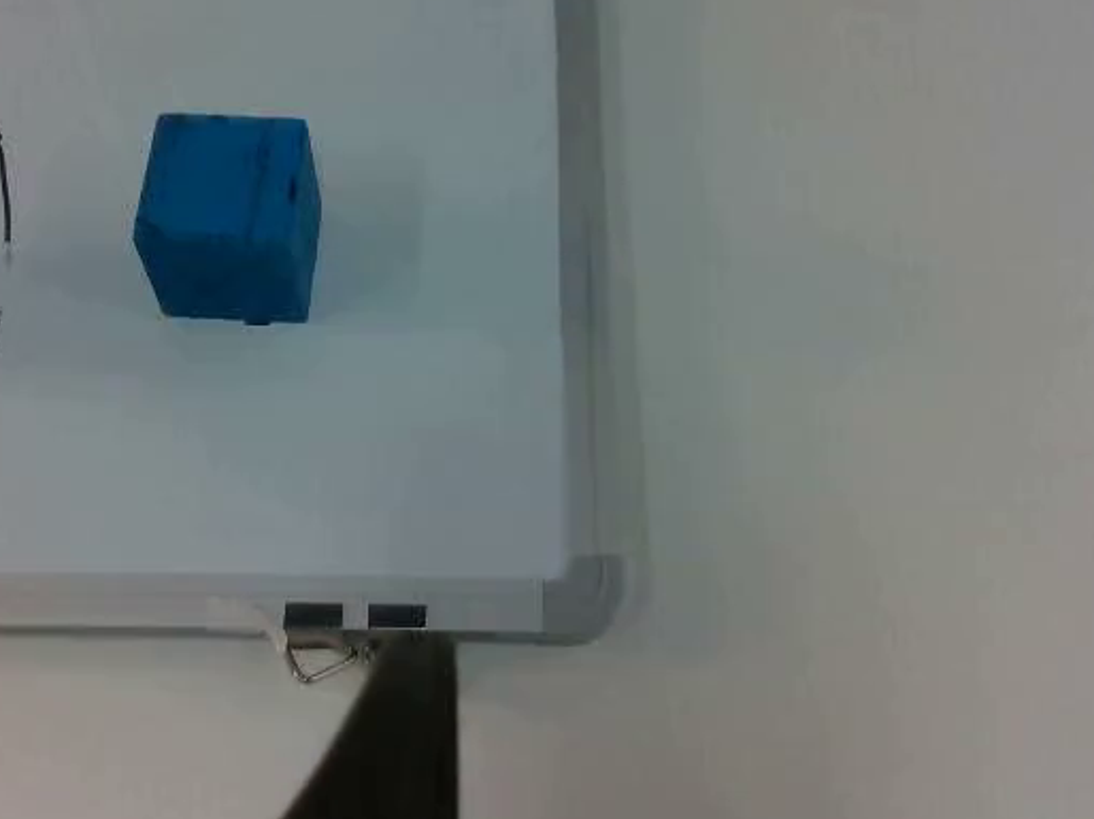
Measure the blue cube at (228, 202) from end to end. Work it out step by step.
Real size ~ 6.6 cm
Opposite edges: (222, 318), (233, 118)
Apparent size = sqrt((233 - 222)**2 + (318 - 118)**2) = 200 px
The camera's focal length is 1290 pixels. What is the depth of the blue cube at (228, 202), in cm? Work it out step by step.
Depth = focal length * real size / apparent size = 1290 * 6.6 / 200 = 42.6 cm
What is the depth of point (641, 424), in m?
0.420
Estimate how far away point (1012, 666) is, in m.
0.378
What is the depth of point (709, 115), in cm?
48.3
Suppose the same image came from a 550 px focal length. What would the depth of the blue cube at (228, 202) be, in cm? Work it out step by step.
Depth = focal length * real size / apparent size = 550 * 6.6 / 200 = 18.1 cm
